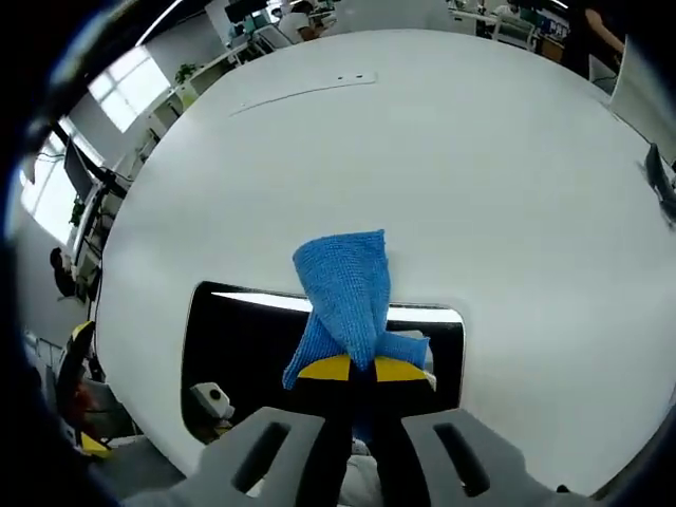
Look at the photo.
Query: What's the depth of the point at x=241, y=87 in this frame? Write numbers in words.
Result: Fifteen inches
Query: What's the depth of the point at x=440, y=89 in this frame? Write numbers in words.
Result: Nine inches
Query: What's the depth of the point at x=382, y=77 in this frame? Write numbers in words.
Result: Ten inches
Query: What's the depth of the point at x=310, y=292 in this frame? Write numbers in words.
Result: Five inches
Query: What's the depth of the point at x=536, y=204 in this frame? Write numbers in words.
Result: Six inches
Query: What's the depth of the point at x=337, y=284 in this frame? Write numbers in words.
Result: Four inches
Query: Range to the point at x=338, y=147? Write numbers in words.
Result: Eight inches
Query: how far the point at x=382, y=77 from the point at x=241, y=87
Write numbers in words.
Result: Fifteen inches
